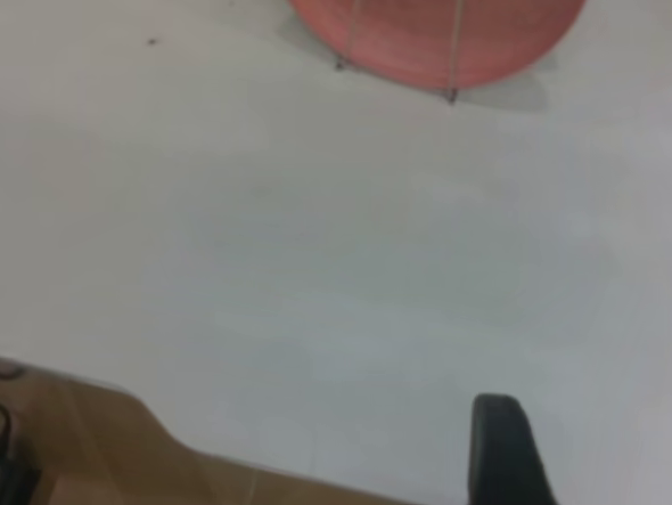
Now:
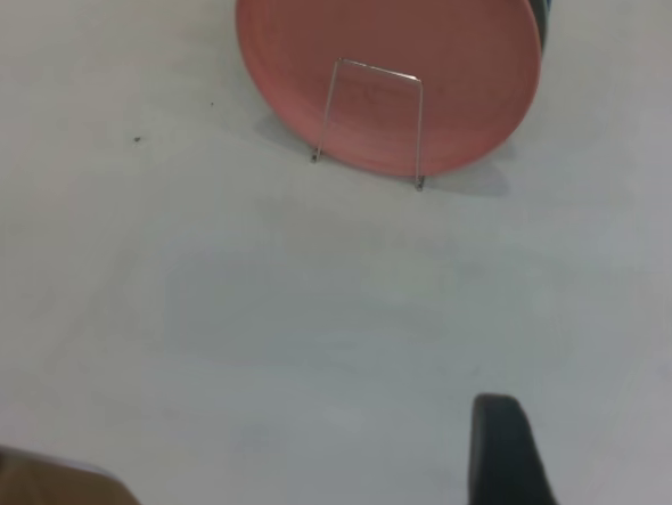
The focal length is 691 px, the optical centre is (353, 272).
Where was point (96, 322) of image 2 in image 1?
[112, 237]
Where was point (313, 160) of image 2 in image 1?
[338, 67]
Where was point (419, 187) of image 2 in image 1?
[451, 100]
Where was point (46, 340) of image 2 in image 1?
[62, 255]
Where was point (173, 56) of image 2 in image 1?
out of view
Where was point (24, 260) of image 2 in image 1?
[38, 171]
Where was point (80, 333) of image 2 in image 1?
[97, 249]
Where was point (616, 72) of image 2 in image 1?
out of view
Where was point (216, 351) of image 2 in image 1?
[235, 272]
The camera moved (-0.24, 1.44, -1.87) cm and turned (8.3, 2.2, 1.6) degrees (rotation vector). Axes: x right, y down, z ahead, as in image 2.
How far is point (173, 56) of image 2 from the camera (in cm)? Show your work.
Match in image 1: out of view, so can't triangulate
Depth by eye: about 59.1 cm
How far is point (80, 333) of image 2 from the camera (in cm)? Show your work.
Match in image 1: (97, 249)
Lens distortion: small
Without the rotation = (97, 249) rotated by (-8.3, -2.2, -1.6) degrees = (65, 358)
Disparity in y = 358 - 333 = 25 px
Pixels from centre = 358 - 272 = 86 px
Depth = (focal length * move down - pixels from centre * move ahead) / disparity = (691 * 1.44 - 86 * (-1.87)) / 25 = (995.04 - (-160.82)) / 25 = 1155.86 / 25 = 46.2 cm
